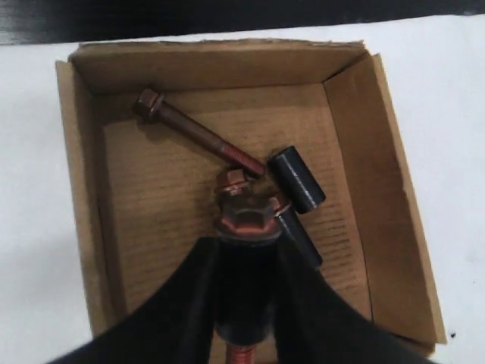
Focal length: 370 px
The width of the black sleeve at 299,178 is 1.7 cm.
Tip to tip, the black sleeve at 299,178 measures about 3.4 cm.
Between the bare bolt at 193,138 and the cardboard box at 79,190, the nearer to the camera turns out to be the cardboard box.
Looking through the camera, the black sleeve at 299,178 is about 18.8 cm away.
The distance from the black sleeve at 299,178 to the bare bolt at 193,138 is 5.6 cm.
